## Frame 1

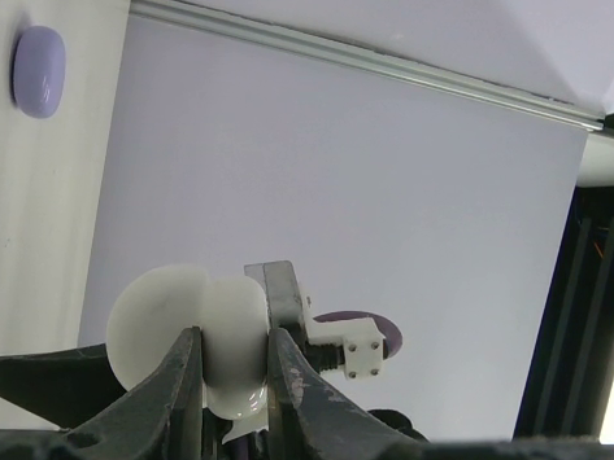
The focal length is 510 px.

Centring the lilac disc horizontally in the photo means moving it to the right.
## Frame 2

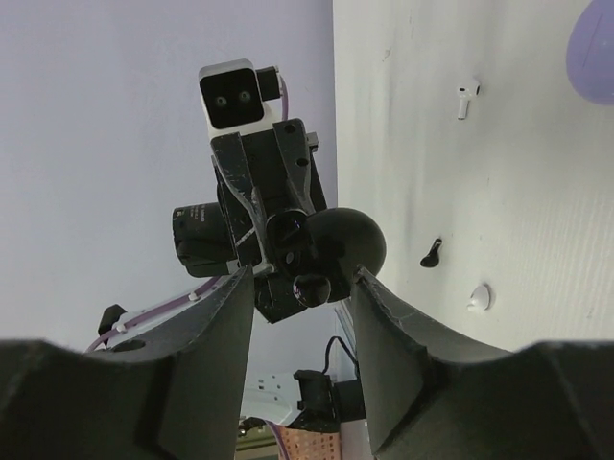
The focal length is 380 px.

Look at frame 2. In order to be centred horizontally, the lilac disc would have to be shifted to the left.
